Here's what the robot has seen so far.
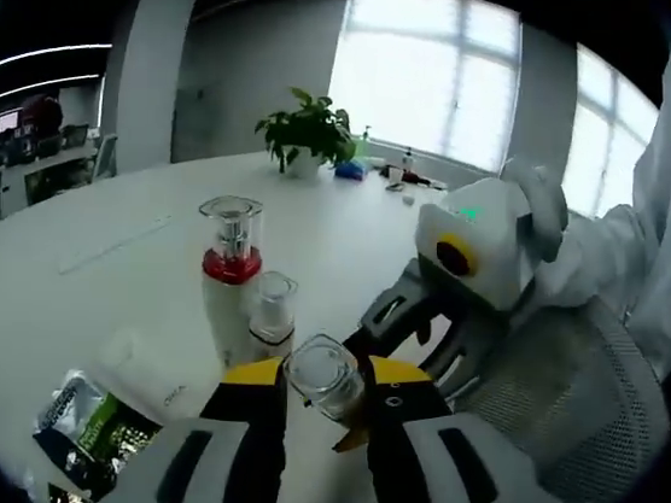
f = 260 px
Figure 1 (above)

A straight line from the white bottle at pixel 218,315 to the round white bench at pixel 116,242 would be 37.4 cm long.
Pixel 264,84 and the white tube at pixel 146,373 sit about 296.9 cm from each other.
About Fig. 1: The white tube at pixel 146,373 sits 16.9 cm from the camera.
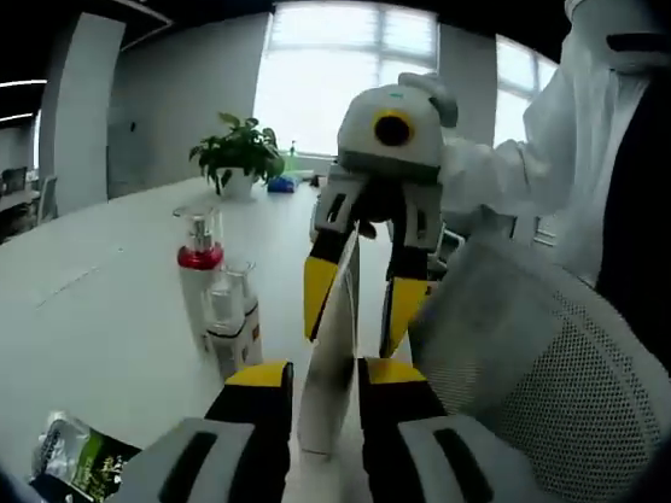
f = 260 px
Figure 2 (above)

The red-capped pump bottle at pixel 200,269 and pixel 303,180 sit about 150.9 cm from each other.
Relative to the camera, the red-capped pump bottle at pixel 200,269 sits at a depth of 19.0 cm.
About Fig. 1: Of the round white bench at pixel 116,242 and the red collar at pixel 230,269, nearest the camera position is the red collar.
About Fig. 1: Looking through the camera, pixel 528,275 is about 10.4 cm away.
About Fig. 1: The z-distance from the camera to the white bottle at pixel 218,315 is 17.5 cm.
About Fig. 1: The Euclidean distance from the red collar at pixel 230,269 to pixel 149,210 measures 52.2 cm.
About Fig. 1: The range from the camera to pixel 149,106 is 185.2 cm.
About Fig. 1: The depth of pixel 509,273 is 9.9 cm.
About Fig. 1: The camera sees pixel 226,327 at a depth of 18.1 cm.
